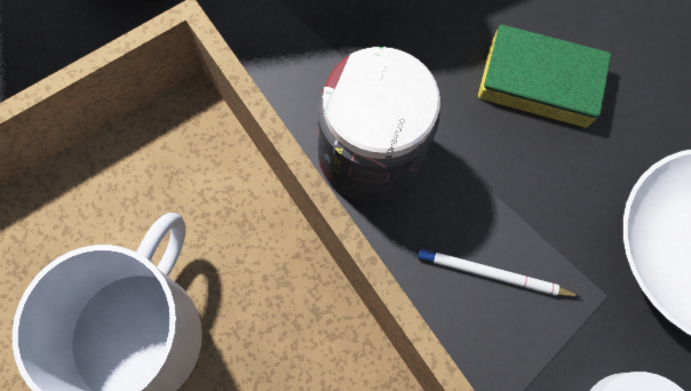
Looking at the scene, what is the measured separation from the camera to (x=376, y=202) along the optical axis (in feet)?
1.577

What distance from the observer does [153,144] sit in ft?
1.585

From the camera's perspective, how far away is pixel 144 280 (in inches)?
17.65

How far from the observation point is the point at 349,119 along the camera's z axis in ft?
1.279

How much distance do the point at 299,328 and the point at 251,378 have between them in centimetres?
4.7

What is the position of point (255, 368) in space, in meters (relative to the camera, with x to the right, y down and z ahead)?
(-0.062, 0.118, 0.439)

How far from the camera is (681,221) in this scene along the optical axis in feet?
1.588

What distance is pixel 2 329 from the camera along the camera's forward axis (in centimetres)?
43.7

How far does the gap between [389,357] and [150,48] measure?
272 millimetres

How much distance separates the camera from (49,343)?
0.394 m

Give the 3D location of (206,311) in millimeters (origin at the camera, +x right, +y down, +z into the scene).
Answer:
(-98, 82, 448)

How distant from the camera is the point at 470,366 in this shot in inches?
17.69

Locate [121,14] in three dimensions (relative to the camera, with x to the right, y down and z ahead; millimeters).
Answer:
(-188, -153, 520)

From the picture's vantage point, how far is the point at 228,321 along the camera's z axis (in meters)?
0.447
